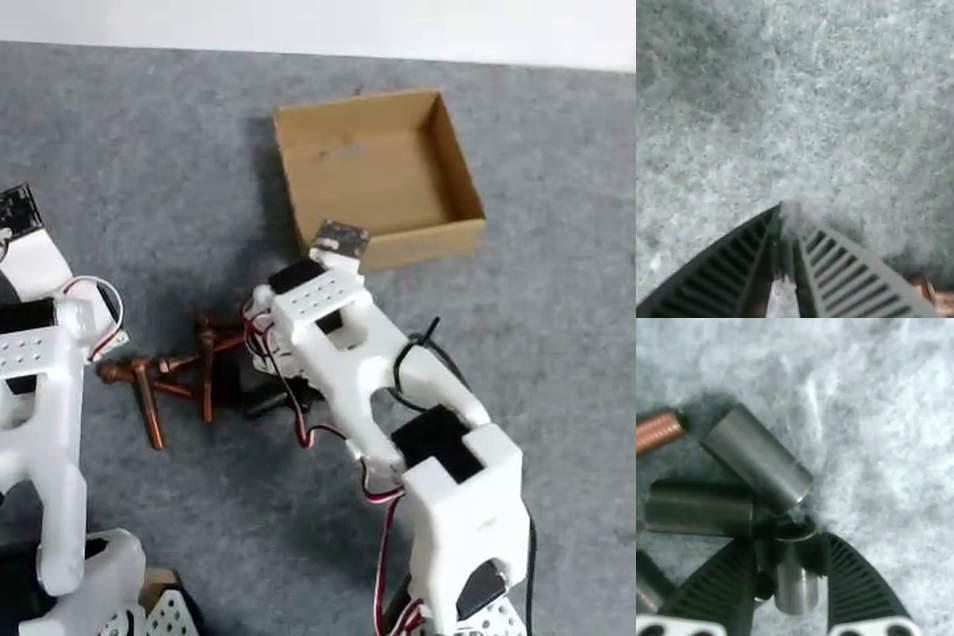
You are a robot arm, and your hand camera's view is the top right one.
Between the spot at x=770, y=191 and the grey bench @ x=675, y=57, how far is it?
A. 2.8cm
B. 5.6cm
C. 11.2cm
B.
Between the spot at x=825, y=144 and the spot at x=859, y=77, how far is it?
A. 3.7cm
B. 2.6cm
B.
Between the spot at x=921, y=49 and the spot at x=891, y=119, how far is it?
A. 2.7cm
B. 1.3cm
A.
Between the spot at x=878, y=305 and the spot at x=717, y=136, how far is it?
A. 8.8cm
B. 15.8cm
A.
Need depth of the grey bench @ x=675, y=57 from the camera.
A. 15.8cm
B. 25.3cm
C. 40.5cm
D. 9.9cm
A.
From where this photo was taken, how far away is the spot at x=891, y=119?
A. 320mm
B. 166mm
B.
